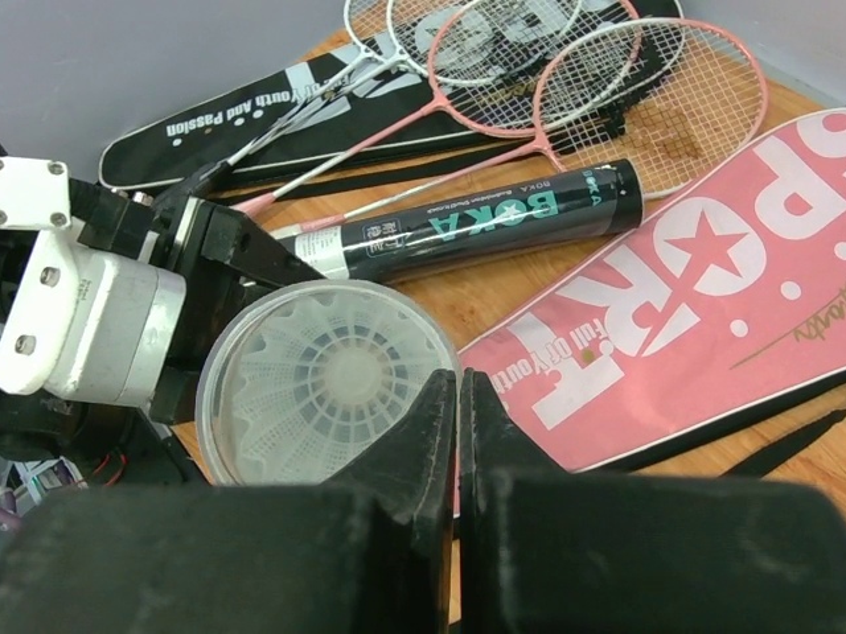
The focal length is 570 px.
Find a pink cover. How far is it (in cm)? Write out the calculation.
Pixel: (838, 245)
Endpoints: (695, 182), (786, 390)
Span in pixels = sqrt((786 - 695)^2 + (390 - 182)^2) = 227 px
Actual span ≈ 21.4 cm
Distance from the camera = focal length * actual span / span in pixels = 570 * 21.4 / 227 = 53.7 cm
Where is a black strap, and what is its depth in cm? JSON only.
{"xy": [772, 456], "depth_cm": 45.4}
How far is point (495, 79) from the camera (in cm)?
63.9
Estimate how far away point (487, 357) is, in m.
0.505
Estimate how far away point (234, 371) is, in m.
0.165
